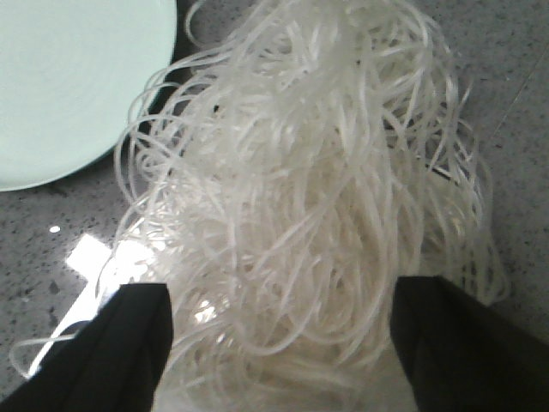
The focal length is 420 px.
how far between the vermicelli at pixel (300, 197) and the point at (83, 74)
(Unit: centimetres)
16.8 centimetres
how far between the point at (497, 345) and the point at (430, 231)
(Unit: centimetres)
13.5 centimetres
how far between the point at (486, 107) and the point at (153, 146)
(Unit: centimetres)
19.3 centimetres
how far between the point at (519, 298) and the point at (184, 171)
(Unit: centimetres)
18.7 centimetres
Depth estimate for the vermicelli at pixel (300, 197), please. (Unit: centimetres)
17.5 centimetres
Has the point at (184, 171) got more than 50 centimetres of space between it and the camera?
no
